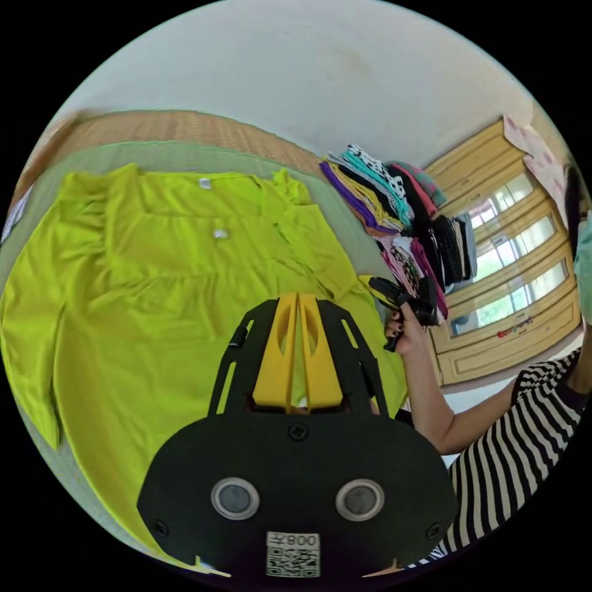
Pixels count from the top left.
Give the depth of the surface at (148, 281) relative to the camera. Answer: 149 mm
The surface at (341, 424) — depth? Answer: 48 mm
Tell me the distance between the camera and the surface at (200, 204). Answer: 215 mm
Depth of the surface at (220, 240) from the viewer? Answer: 220 mm
